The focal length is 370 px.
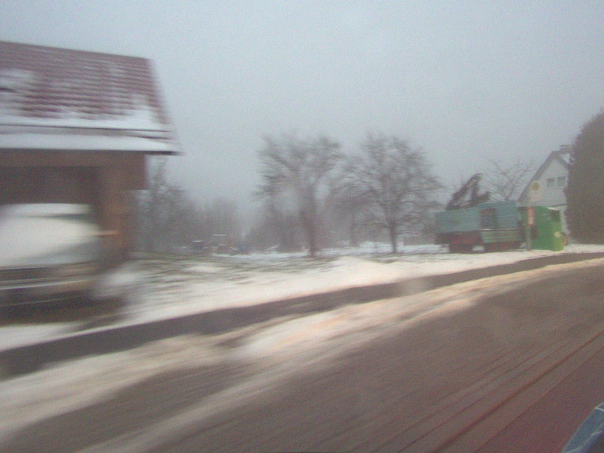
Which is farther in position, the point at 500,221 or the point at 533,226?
the point at 500,221

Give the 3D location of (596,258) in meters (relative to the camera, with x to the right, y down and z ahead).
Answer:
(11.81, 1.22, 14.89)

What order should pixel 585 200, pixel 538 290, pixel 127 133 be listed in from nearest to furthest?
pixel 538 290
pixel 127 133
pixel 585 200

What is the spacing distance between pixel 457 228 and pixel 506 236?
7.44 feet

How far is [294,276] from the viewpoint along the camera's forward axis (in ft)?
28.1

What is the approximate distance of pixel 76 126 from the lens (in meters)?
8.40

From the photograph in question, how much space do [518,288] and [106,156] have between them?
10.2 metres

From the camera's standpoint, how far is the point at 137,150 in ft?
28.2

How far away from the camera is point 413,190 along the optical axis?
1778cm

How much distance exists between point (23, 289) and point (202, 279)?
3133 millimetres

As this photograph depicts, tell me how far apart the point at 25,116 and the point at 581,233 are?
106 ft

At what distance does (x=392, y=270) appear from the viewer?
9.66m

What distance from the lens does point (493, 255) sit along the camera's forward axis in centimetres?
1444

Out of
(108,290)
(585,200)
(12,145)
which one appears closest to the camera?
(108,290)

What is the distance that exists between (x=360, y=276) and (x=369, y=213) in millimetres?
13393

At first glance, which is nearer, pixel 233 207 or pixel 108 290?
pixel 233 207

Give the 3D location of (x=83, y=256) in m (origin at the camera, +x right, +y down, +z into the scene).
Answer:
(-3.10, 0.41, 5.36)

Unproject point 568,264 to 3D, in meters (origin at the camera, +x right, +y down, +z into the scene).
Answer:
(9.19, 1.25, 12.82)

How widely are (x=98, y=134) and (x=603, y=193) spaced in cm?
2996

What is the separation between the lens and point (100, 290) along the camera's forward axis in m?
6.16

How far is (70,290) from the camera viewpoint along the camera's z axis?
201 inches

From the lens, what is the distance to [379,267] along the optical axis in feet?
31.4

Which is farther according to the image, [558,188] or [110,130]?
[558,188]
